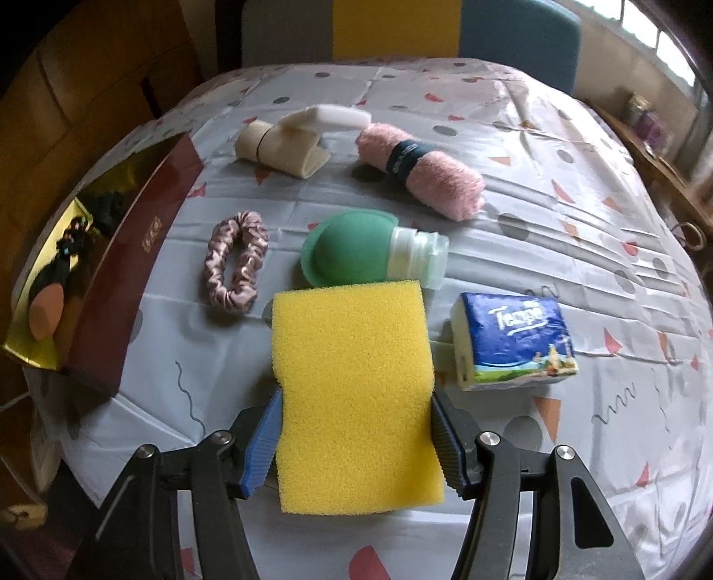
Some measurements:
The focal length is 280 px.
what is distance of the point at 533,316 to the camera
133 mm from the camera.
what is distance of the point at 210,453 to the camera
66 mm from the camera.
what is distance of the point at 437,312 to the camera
167 mm from the camera.
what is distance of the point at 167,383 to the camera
147 mm from the camera.
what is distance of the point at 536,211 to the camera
207 mm from the camera.
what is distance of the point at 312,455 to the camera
100 mm from the camera.
